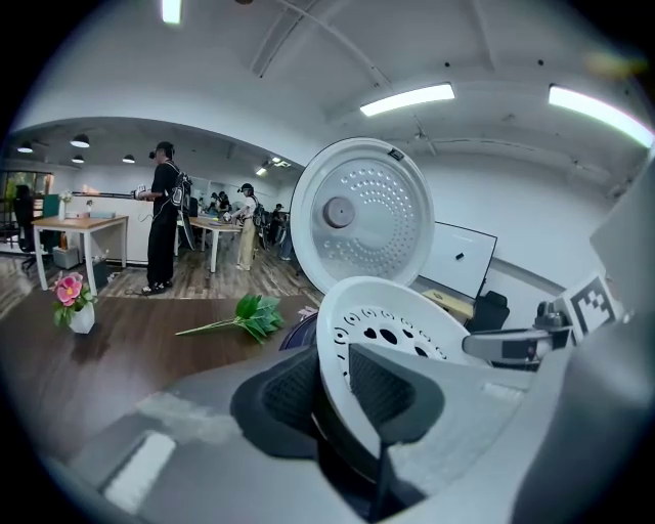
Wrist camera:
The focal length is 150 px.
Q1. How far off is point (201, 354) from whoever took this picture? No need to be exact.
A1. Along the camera's viewing axis, point (201, 354) is 0.3 meters out.

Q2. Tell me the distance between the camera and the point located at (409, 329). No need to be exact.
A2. Relative to the camera, the point located at (409, 329) sits at a depth of 0.2 meters.

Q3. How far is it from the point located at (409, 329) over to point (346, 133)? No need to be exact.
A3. The distance separating the point located at (409, 329) and point (346, 133) is roughly 3.8 meters.

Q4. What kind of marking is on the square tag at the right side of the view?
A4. A black and white blocky pattern

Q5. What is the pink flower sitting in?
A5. A small white vase

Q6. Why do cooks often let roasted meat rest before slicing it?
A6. Resting helps the meat hold on to its juices so less runs out when it is cut.

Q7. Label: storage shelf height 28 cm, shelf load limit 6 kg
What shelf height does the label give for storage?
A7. 28 cm

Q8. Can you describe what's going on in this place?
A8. A gripper is close to a white round container with holes and a matching round lid on a dark tabletop, with a flower and some green leaves nearby. Behind it is a large bright room with a wooden-look floor, desks and a whiteboard. Several people are standing in the background, some wearing headgear and backpacks.

